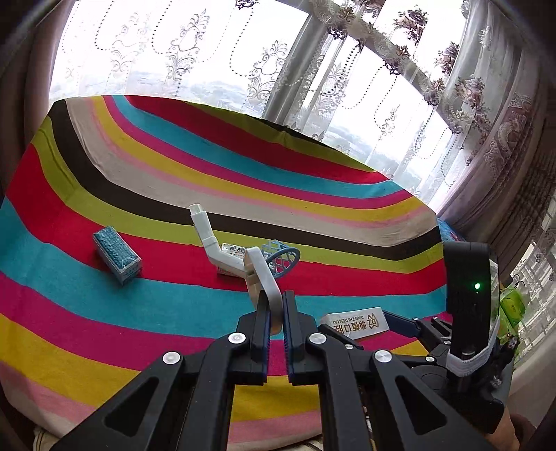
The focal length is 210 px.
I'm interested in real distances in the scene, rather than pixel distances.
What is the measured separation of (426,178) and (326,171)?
19.71 inches

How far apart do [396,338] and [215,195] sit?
0.409 m

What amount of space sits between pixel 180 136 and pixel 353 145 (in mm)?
523

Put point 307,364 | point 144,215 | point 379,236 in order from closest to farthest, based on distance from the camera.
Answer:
point 307,364
point 144,215
point 379,236

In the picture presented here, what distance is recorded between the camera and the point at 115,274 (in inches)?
7.32

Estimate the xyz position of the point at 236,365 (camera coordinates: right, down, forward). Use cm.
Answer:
(-1.4, 4.6, 6.7)

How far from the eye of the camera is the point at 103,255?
18.3 centimetres

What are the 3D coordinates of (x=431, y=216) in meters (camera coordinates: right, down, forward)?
(0.437, -0.065, 0.477)

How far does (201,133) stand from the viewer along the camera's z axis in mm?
450

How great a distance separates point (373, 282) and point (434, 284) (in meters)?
0.226

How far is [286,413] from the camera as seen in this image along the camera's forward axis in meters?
0.154

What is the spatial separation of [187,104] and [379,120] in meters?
0.577

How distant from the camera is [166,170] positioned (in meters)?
0.360

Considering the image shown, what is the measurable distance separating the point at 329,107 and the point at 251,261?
0.605 metres

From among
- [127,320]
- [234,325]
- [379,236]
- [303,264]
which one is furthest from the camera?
[379,236]

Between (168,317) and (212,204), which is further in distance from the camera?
(212,204)

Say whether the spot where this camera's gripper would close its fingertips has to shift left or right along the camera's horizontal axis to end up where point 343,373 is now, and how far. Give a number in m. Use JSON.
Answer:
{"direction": "right", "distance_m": 0.023}

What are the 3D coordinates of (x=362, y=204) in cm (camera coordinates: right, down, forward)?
(25.6, -10.1, 58.0)

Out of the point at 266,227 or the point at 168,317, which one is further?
the point at 266,227

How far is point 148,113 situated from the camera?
0.370 metres

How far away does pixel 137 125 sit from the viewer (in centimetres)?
34.2

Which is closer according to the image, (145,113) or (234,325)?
(234,325)

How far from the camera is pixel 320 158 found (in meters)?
0.602

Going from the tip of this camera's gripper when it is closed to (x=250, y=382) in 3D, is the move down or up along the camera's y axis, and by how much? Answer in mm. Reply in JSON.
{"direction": "down", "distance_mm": 18}

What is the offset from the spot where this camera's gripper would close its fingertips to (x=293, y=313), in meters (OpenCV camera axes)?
(0.010, 0.001, -0.030)

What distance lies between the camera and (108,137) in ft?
0.870

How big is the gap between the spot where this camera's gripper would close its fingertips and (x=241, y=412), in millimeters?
123
